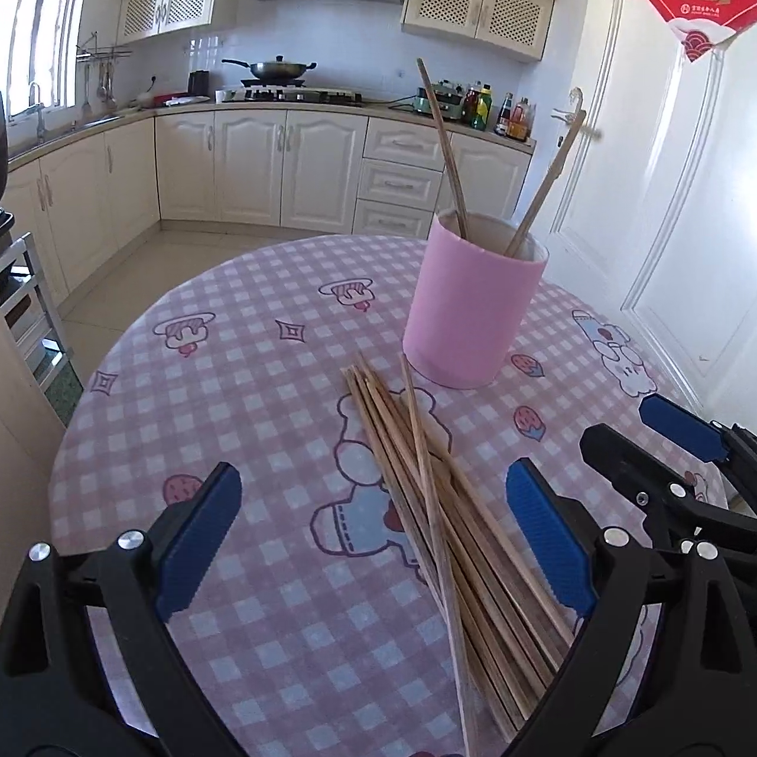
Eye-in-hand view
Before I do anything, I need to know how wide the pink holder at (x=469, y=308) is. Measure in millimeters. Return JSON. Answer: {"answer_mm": 75}
